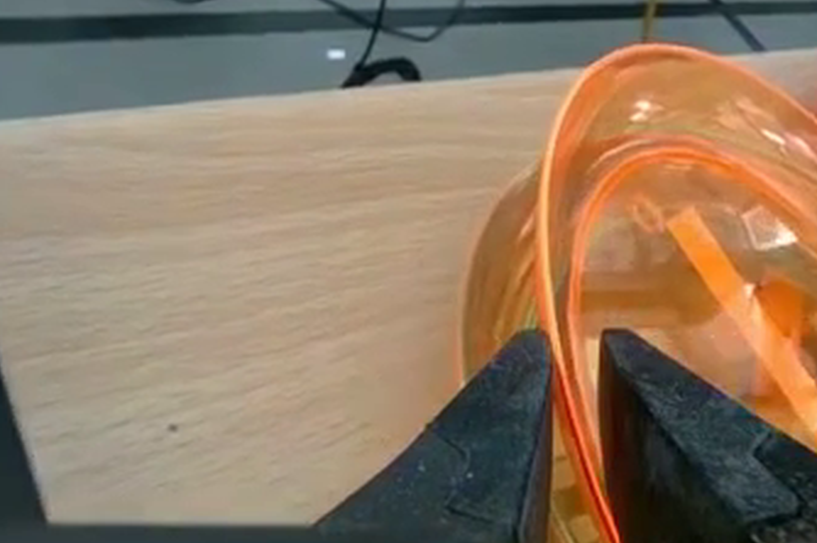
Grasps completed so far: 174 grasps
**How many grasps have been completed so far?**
So far, 174 grasps have been completed.

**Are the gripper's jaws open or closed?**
Slightly open

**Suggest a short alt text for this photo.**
Black gripper jaws at a translucent orange item's rim

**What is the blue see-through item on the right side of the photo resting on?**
The see-through item is orange, not blue, and it rests on a light wooden surface.

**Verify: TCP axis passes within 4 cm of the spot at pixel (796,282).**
no

